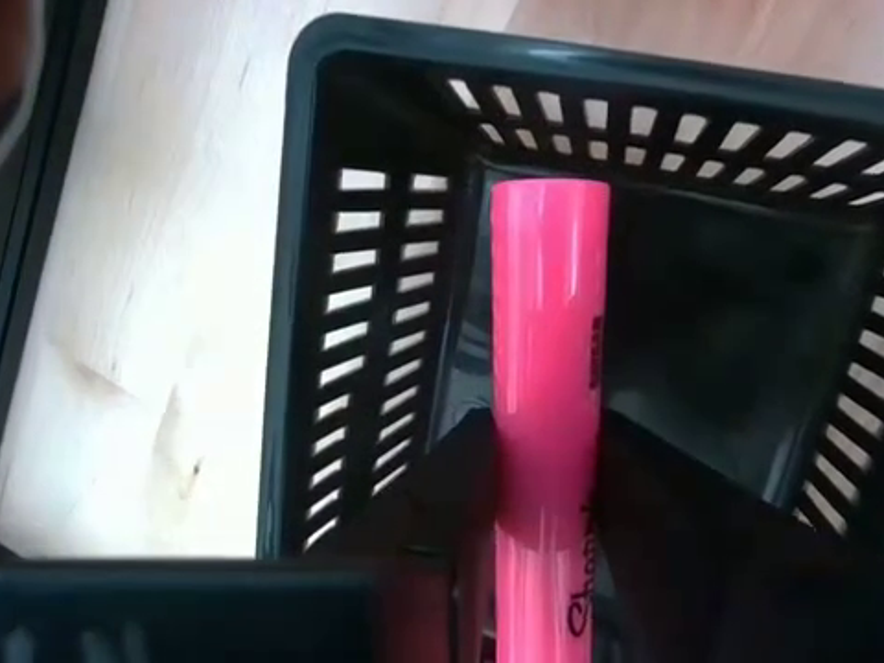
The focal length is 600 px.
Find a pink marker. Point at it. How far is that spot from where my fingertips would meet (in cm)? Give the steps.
Where the fingertips would meet: at (549, 441), depth ~ 11.0 cm
Pink marker: at (549, 212), depth ~ 8.7 cm
Forward = object depth - fingertip depth = 8.7 - 11.0 = -2.3 cm
Right of the fingertips ~ -0.2 cm
Down from the fingertips ~ -3.7 cm
Total distance = sqrt(forward**2 + right**2 + down**2) = sqrt((-2.3)**2 + (-0.2)**2 + (-3.7)**2) = 4.4 cm
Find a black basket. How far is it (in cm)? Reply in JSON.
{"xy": [844, 256], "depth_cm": 12.2}
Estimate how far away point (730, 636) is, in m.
0.059
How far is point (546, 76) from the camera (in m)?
0.083
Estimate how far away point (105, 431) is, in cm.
18.2
